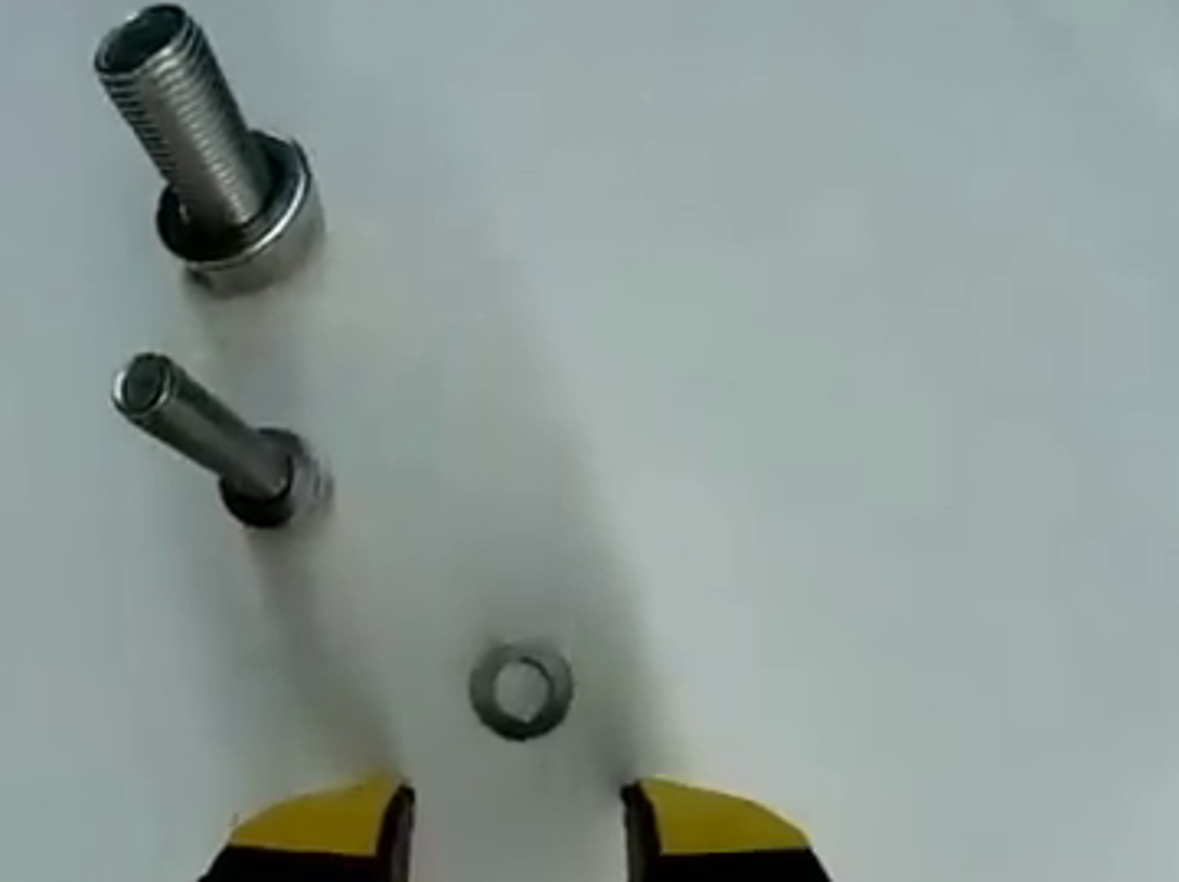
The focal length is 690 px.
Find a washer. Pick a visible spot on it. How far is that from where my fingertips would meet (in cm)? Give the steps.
Where the fingertips would meet: at (546, 758), depth ≈ 12.8 cm
Washer: at (524, 687), depth ≈ 13.0 cm
Forward = object depth − fingertip depth = 13.0 − 12.8 = 0.2 cm
Right of the fingertips ≈ -0.4 cm
Down from the fingertips ≈ -1.4 cm
Total distance = √(forward² + right² + down²) = √(0.2² + (-0.4)² + (-1.4)²) = 1.5 cm
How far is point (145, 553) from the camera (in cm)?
13.7
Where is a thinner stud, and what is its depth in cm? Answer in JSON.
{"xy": [213, 436], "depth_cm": 9.1}
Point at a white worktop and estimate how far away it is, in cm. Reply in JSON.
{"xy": [906, 292], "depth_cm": 14.6}
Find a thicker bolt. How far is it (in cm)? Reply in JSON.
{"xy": [197, 145], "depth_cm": 10.5}
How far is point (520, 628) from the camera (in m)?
0.132
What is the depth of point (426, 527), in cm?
13.6
